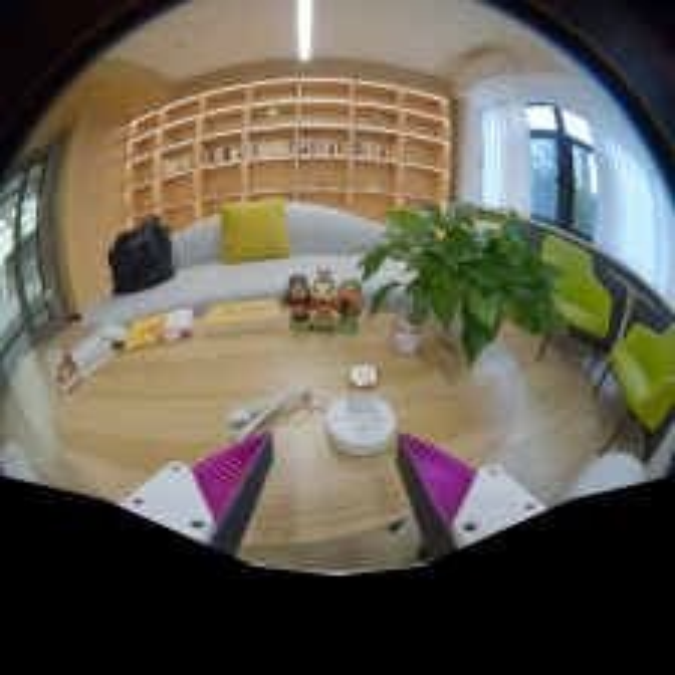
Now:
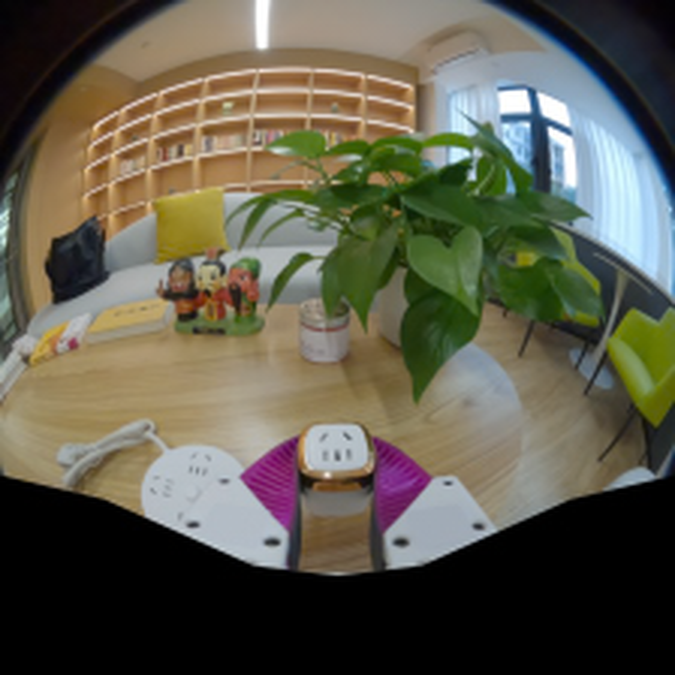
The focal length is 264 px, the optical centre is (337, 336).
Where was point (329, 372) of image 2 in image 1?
[411, 358]
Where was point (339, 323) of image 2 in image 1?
[417, 329]
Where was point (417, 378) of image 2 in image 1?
[469, 357]
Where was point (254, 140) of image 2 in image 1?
[300, 147]
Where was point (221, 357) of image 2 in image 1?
[338, 346]
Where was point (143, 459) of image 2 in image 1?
[306, 409]
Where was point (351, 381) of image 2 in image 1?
[424, 363]
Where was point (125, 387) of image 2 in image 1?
[267, 366]
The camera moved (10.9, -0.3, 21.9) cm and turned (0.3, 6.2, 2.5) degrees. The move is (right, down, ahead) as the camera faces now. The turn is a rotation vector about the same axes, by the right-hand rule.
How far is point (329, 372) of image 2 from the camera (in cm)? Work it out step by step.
Same point in image 1: (411, 358)
Lens distortion: small
With the camera's turn undone = (411, 358) rotated by (-0.3, -6.2, -2.5) degrees = (382, 356)
Disparity in x = 382 - 329 = 53 px
Pixels from centre = 382 - 337 = 45 px
Depth = (focal length * move right - pixels from centre * move ahead) / disparity = (264 * 10.9 - 45 * 21.9) / 53 = (2877.6 - 985.5) / 53 = 1892.1 / 53 = 35.7 cm
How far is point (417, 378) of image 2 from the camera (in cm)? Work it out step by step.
Same point in image 1: (469, 357)
Lens distortion: too large to triangulate
Depth by eye ≈ 17.7 cm
